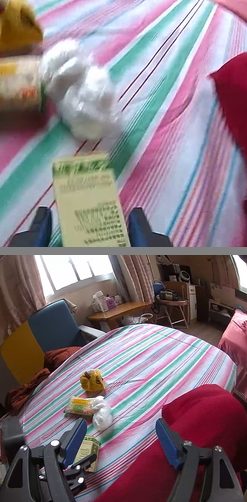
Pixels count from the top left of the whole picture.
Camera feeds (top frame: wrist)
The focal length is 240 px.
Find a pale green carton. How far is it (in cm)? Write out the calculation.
Position in the image: (94, 229)
Edges: (60, 233), (125, 222)
Span in pixels = √((125 − 60)² + (233 − 222)²) = 66 px
Physical span ≈ 3.1 cm
Distance = focal length × physical span / span in pixels = 240 × 3.1 / 66 = 11.3 cm
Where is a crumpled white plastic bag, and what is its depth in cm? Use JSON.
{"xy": [81, 89], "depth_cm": 15.3}
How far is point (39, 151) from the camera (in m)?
0.16
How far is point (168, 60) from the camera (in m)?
0.24
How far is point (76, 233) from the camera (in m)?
0.10
